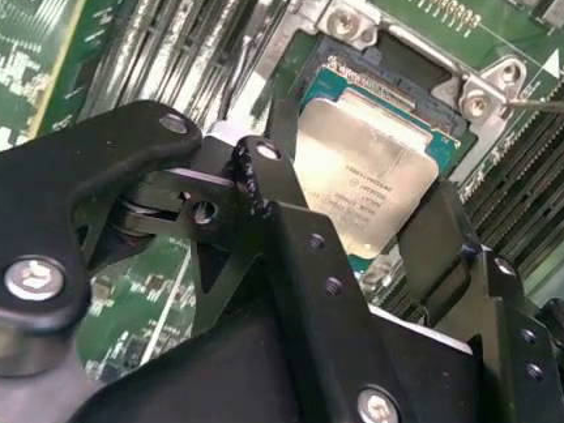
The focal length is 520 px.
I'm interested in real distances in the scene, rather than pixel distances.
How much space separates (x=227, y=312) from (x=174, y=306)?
111 millimetres

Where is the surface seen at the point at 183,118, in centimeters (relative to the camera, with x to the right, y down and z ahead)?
(-2.1, -2.0, 11.0)

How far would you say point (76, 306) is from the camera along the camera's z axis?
0.064 metres

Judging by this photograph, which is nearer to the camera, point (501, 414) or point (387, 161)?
point (501, 414)

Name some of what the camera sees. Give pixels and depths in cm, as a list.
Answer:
- silver-grey square cpu (366, 176): 14.3 cm

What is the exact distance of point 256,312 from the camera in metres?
0.078

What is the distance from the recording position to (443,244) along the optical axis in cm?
13.1

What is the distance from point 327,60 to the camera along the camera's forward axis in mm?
143

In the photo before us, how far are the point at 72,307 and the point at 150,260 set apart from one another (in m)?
0.130

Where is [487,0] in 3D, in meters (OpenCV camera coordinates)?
(0.058, -0.059, 0.138)

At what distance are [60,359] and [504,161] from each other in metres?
0.144

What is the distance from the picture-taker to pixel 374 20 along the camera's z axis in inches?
5.44

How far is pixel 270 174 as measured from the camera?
10.5cm

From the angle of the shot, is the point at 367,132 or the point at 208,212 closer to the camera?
the point at 208,212

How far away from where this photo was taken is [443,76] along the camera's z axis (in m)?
0.148

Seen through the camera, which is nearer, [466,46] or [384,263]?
[466,46]

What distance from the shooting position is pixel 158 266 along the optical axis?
7.59 inches

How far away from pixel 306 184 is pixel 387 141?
2.5 centimetres
